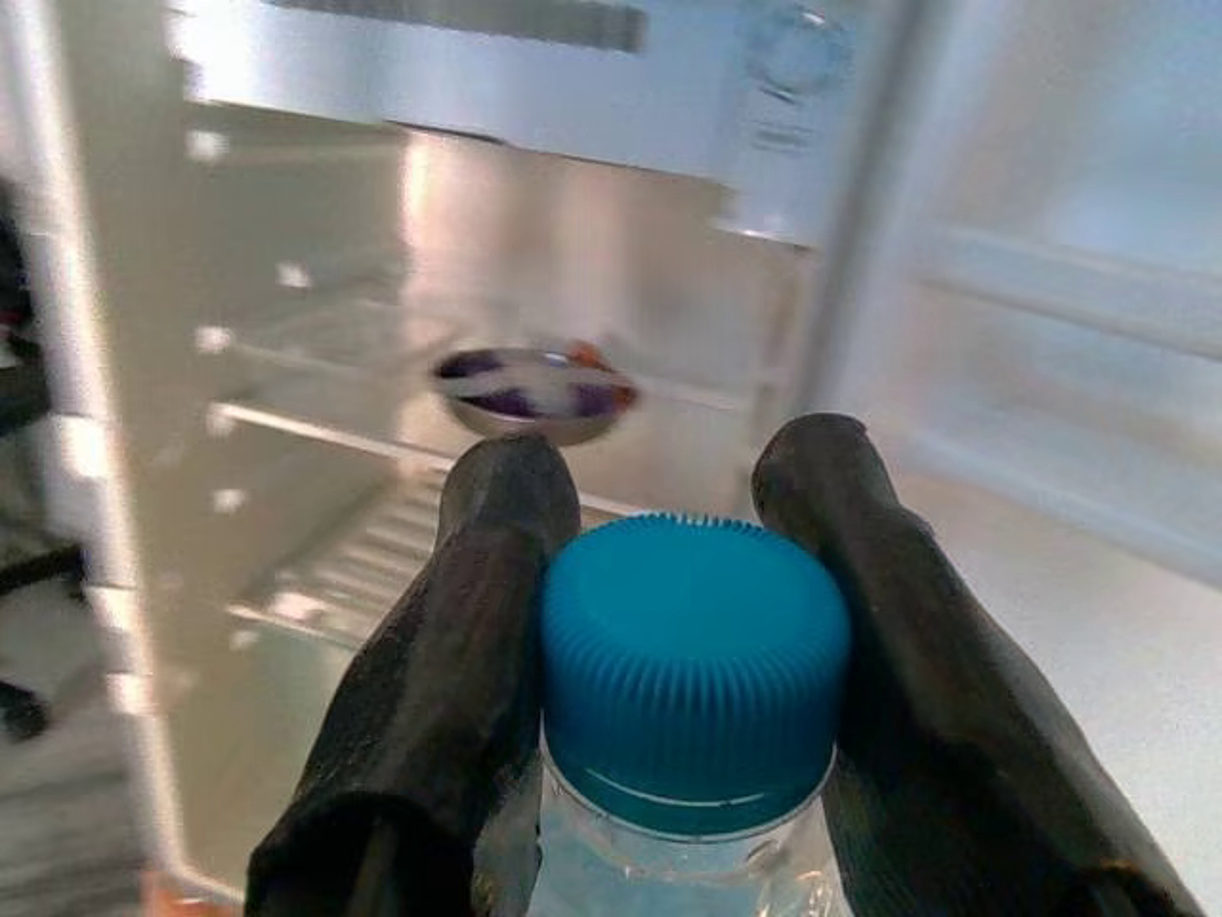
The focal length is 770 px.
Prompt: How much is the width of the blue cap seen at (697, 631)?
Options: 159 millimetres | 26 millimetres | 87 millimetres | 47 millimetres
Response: 26 millimetres

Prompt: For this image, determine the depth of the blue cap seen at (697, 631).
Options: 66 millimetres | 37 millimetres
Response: 66 millimetres

